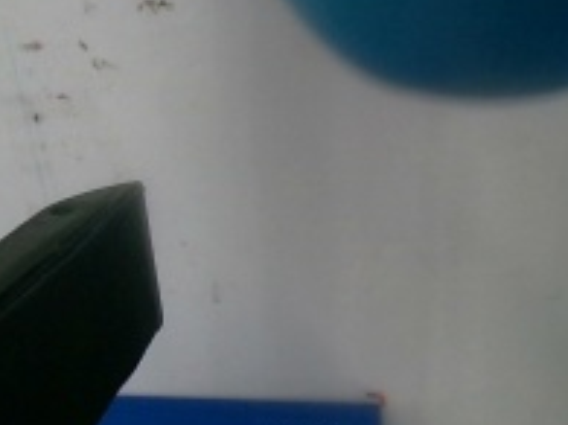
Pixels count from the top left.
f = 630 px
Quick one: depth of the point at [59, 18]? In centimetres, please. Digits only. 28.2
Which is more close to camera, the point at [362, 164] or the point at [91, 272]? point at [91, 272]
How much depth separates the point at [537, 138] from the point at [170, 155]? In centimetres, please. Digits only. 4.2
